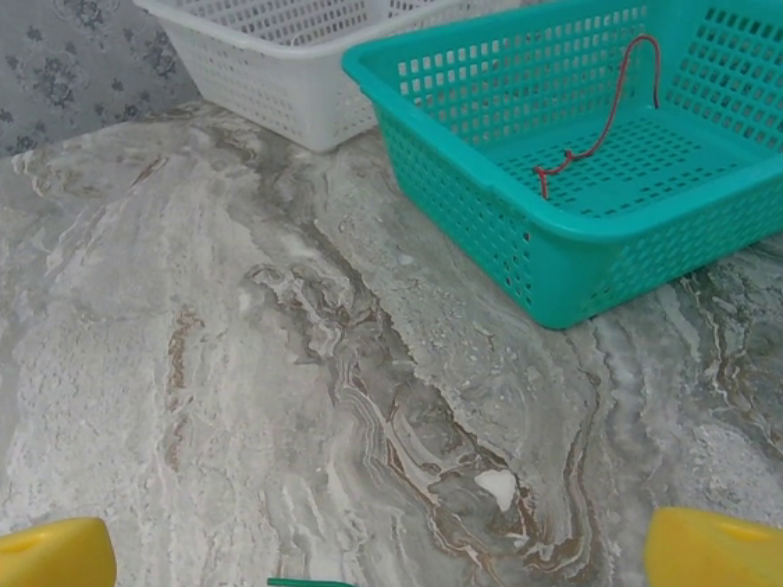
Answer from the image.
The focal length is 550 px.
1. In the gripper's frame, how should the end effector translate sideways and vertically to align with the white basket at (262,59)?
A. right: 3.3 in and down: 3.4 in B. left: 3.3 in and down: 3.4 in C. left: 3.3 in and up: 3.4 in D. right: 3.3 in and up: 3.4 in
C. left: 3.3 in and up: 3.4 in
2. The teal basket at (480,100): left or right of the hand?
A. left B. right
B. right
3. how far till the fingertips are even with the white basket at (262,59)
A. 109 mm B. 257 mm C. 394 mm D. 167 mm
C. 394 mm
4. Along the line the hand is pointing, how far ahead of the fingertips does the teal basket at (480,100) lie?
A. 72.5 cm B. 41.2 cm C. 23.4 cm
B. 41.2 cm
